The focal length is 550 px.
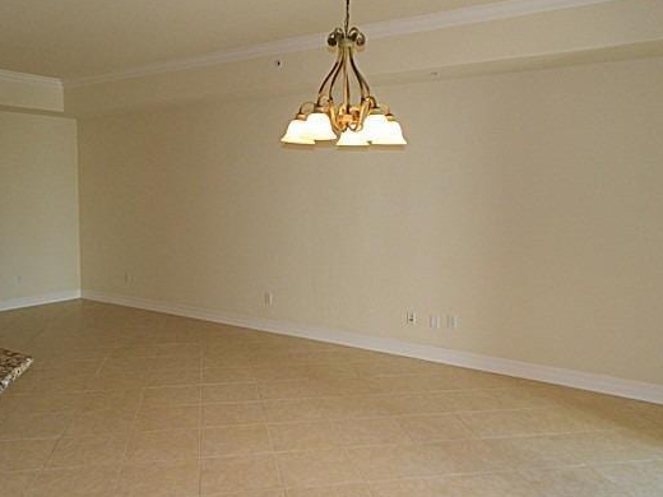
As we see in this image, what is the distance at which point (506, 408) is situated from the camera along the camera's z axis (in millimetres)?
3923

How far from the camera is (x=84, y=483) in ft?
9.29

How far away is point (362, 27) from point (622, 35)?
191 centimetres

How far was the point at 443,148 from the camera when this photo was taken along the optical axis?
476cm

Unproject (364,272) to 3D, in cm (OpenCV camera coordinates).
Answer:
(31, 23, 527)

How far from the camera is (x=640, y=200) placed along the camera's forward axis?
4015mm

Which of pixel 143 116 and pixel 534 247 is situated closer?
pixel 534 247

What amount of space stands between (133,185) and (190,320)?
6.32 ft

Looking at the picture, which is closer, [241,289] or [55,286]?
[241,289]

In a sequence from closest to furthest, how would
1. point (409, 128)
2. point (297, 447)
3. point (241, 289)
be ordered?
point (297, 447)
point (409, 128)
point (241, 289)

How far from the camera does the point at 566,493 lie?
2847 mm

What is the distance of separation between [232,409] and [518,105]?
10.5 feet

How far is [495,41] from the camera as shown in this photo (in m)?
3.99

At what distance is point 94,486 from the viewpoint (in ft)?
9.23

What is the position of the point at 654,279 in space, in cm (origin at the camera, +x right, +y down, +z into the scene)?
(231, 22, 402)

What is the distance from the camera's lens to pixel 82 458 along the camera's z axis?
3.09m

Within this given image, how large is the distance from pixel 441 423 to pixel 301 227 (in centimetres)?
260

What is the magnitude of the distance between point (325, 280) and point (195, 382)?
1712 mm

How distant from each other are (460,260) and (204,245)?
3.04m

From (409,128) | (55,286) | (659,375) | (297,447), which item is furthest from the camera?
(55,286)

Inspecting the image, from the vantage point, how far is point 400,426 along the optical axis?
3617mm

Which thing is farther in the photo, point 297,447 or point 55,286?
point 55,286

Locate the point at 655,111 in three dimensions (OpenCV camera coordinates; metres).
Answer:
(2.27, -0.96, 3.90)
